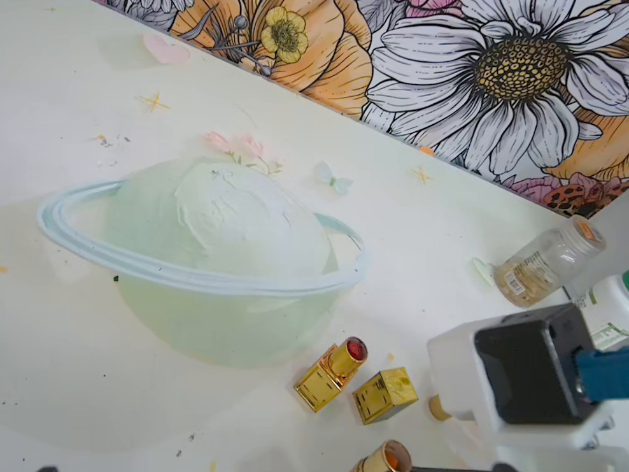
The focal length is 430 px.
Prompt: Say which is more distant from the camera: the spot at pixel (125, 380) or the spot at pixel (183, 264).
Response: Probably the spot at pixel (183, 264).

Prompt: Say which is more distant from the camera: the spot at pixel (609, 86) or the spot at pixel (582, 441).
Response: Probably the spot at pixel (609, 86).

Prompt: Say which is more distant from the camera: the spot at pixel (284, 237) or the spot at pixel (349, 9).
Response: Probably the spot at pixel (349, 9).

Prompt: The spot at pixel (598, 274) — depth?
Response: 50.6 cm, roughly.

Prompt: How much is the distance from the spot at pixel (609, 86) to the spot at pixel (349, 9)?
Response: Approximately 33.9 cm.

